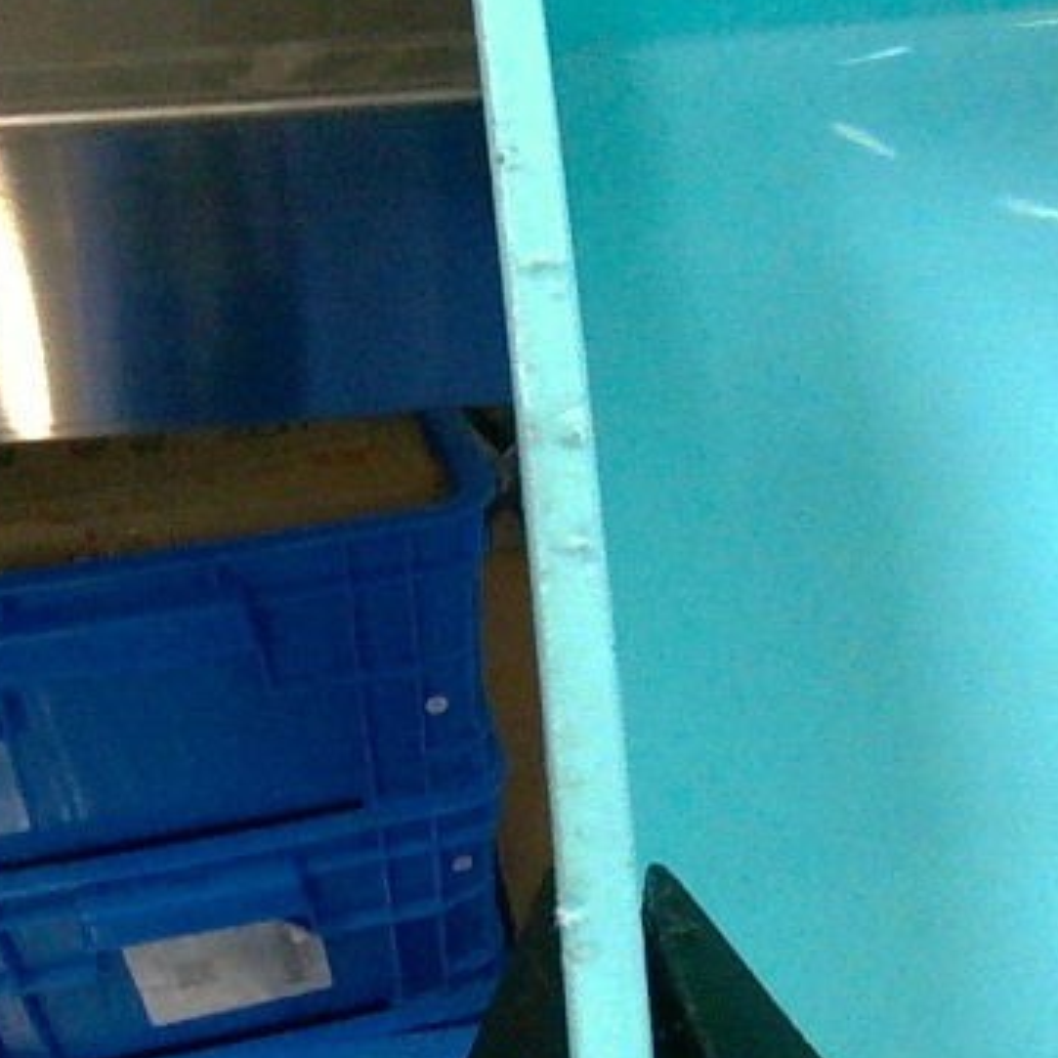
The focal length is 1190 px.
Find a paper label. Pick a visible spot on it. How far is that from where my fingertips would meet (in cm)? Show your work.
Where the fingertips would meet: at (602, 912), depth ~ 10.0 cm
Paper label: at (227, 971), depth ~ 60.2 cm
Forward = object depth - fingertip depth = 60.2 - 10.0 = 50.2 cm
Right of the fingertips ~ -14.7 cm
Down from the fingertips ~ 14.4 cm
Distance = sqrt(forward**2 + right**2 + down**2) = sqrt(50.2**2 + (-14.7)**2 + 14.4**2) = 54.3 cm
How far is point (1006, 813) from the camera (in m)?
0.162
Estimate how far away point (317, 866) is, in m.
0.582
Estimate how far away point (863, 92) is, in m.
0.179
